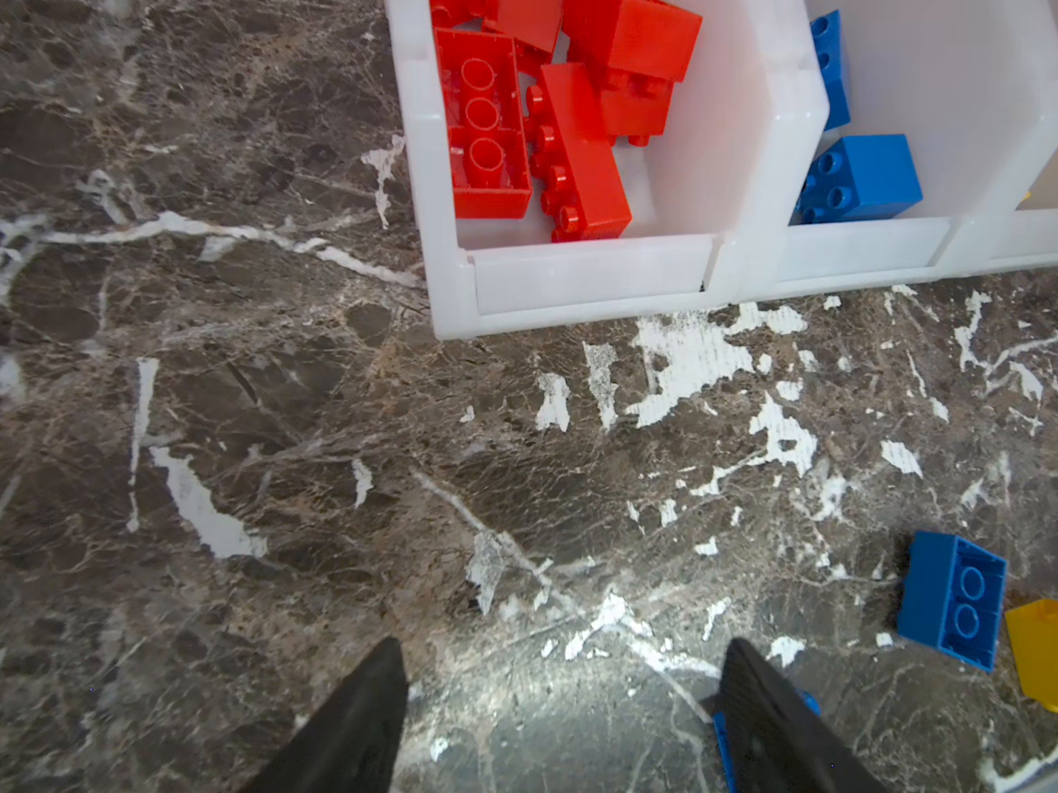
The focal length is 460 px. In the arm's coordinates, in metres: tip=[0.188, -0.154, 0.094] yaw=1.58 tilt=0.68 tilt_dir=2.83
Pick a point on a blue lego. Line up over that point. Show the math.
Blue lego: at (949, 618)
Going straight down, the gripper lands at: (499, 586)
Gap right in the picture ≈ 0.198 m
Gap up in the picture ≈ -0.019 m
Picture right, in the arm's axes = (cos(yaw), sin(yaw)) = (cos(1.58), sin(1.58)) = (-0.009, 1.000)
Picture up, in the arm's axes = (-sin(yaw), cos(yaw)) = (-1.000, -0.009)
Move = gap right × picture right + gap up × picture up = 0.198 × (-0.009, 1.000) + (-0.019) × (-1.000, -0.009) = (0.017, 0.198) m
New position = tip + move = (0.188, -0.154) + (0.017, 0.198) = (0.205, 0.044) m
Length of the move = √(0.017² + 0.198²) = 0.199 m
Lined up before moving (within 0.02 m)? 0.199 ≥ 0.02, so no
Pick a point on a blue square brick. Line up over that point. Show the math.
Blue square brick: at (827, 26)
Going straight down, the gripper lands at: (499, 586)
Gap right in the picture ≈ 0.144 m
Gap up in the picture ≈ 0.235 m
Picture right, in the arm's axes = (cos(yaw), sin(yaw)) = (cos(1.58), sin(1.58)) = (-0.009, 1.000)
Picture up, in the arm's axes = (-sin(yaw), cos(yaw)) = (-1.000, -0.009)
Move = gap right × picture right + gap up × picture up = 0.144 × (-0.009, 1.000) + 0.235 × (-1.000, -0.009) = (-0.236, 0.142) m
New position = tip + move = (0.188, -0.154) + (-0.236, 0.142) = (-0.048, -0.012) m
Length of the move = √((-0.236)² + 0.142²) = 0.275 m
Lined up before moving (within 0.02 m)? 0.275 ≥ 0.02, so no
